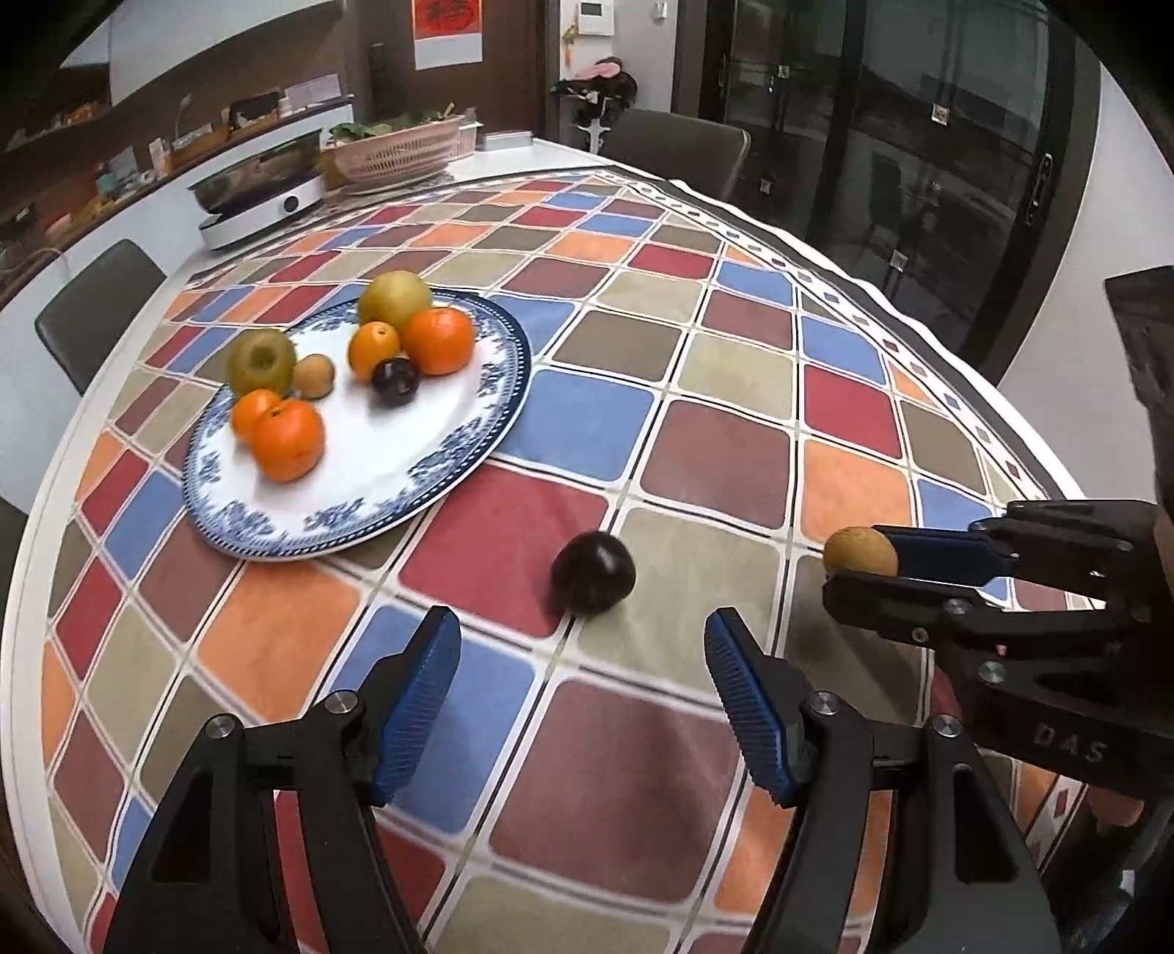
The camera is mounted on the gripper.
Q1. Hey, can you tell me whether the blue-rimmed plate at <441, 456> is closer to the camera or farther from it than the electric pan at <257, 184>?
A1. Closer.

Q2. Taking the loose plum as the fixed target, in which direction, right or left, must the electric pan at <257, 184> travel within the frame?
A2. Right.

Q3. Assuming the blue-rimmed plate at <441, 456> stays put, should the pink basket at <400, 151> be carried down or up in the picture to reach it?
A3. Down.

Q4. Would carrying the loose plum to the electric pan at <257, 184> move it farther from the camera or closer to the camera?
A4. Farther.

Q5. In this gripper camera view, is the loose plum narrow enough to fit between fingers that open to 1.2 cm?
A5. No.

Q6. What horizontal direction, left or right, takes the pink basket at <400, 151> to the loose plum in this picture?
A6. Right.

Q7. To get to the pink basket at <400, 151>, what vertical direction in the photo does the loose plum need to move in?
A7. Up.

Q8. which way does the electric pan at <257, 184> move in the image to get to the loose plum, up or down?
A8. Down.

